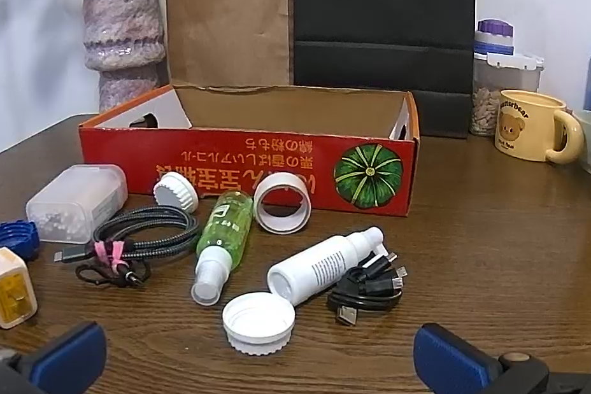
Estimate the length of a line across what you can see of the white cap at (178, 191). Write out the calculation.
Real size: about 3.9 cm
Endpoints: (155, 185), (198, 197)
Size in pixels = sqrt((198 - 155)^2 + (197 - 185)^2) = 45 px
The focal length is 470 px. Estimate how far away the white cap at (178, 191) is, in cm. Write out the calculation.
Depth = focal length * real size / size in pixels = 470 * 3.9 / 45 = 40.7 cm
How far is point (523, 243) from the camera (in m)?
0.353
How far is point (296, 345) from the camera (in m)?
0.262
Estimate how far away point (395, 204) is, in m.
0.398
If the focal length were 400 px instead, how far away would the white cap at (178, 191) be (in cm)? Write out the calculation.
Depth = focal length * real size / size in pixels = 400 * 3.9 / 45 = 34.7 cm
